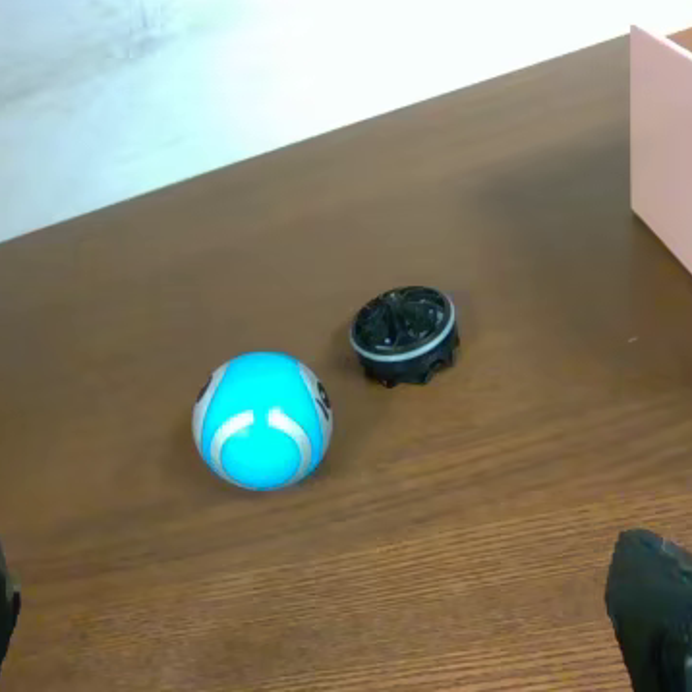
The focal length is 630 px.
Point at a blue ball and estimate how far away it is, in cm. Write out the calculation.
Position in the image: (261, 422)
Edge pixels: (262, 352), (262, 490)
Span in the image = 490 - 352 = 138 px
Physical span ≈ 5.7 cm
Depth = focal length * physical span / span in the image = 630 * 5.7 / 138 = 26.0 cm
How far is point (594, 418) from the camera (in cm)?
25.8
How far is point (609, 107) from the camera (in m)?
0.441
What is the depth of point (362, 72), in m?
0.543
